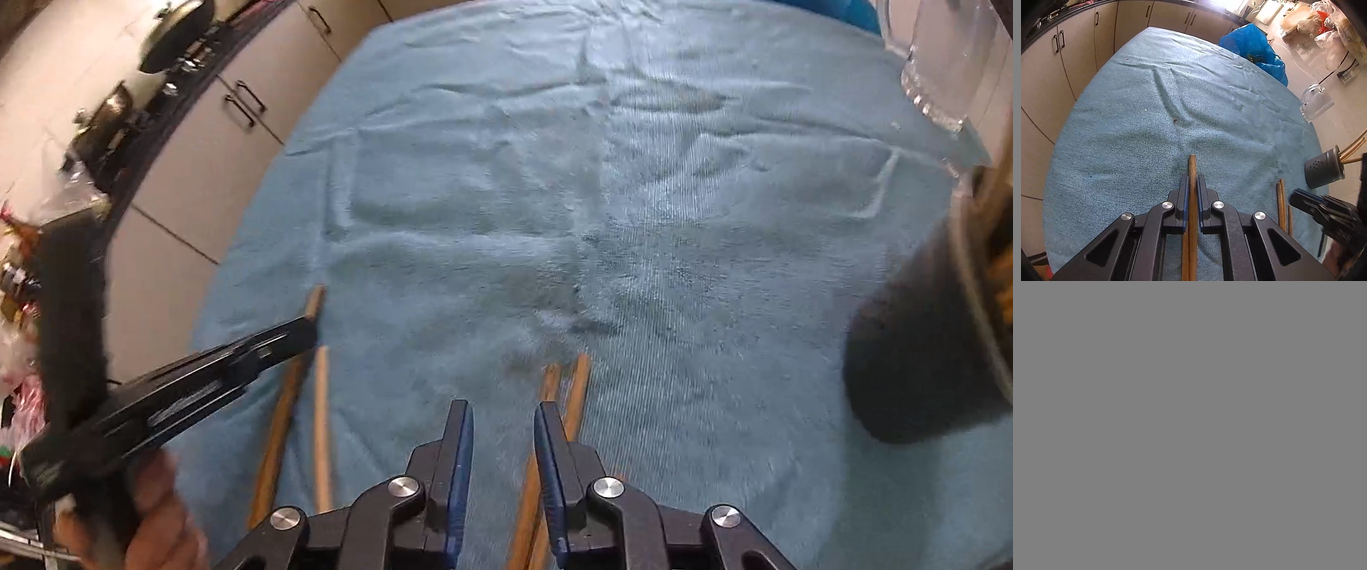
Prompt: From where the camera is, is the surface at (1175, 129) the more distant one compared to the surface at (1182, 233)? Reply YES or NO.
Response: YES

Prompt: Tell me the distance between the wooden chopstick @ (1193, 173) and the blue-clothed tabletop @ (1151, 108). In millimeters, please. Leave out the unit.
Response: 88

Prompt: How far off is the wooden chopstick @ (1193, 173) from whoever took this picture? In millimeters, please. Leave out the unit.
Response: 129

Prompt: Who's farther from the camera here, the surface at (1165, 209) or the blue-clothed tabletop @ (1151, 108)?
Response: blue-clothed tabletop @ (1151, 108)

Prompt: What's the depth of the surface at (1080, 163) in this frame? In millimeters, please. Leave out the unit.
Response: 93

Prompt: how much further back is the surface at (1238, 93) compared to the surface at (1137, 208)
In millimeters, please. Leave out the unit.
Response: 129

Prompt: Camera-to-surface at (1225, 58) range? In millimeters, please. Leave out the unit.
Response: 288

